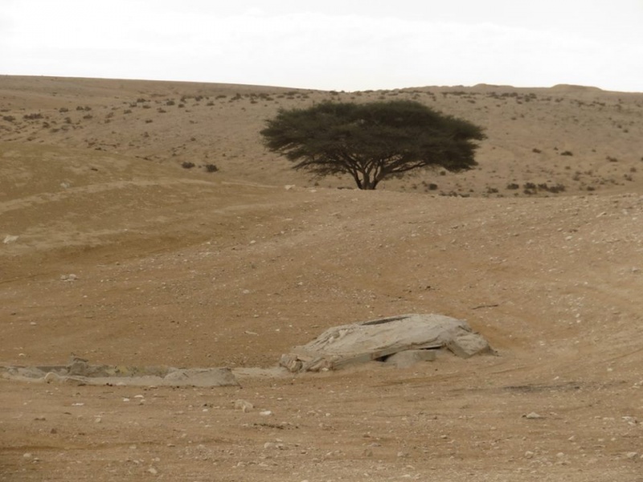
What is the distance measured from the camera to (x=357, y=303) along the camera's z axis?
23479mm

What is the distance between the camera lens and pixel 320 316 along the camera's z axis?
22636 mm

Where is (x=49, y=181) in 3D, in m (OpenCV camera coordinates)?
(-4.57, -0.99, 30.83)

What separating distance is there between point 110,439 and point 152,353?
817 centimetres

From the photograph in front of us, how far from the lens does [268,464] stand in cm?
1159

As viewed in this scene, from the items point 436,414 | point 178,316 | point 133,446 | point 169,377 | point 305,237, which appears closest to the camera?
point 133,446

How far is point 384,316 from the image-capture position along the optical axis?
2256cm

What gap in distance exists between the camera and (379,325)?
2014 cm

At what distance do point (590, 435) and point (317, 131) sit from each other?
3468 cm

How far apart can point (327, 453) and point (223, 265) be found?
46.0ft

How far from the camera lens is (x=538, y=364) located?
1865cm

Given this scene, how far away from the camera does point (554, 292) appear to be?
74.2ft

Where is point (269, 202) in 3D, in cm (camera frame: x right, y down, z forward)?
(-92, -69, 3246)

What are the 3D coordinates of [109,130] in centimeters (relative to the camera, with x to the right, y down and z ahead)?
(-870, -454, 7546)

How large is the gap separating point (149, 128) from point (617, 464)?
64966 mm

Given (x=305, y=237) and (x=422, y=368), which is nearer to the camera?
(x=422, y=368)

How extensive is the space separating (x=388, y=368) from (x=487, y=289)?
5.25 m

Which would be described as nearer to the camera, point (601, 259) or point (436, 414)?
point (436, 414)

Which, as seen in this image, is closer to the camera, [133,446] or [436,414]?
[133,446]

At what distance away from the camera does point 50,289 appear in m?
24.4

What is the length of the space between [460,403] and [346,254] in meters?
10.9

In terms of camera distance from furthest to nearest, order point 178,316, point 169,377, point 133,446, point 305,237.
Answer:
1. point 305,237
2. point 178,316
3. point 169,377
4. point 133,446

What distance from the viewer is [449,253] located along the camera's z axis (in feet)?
85.2
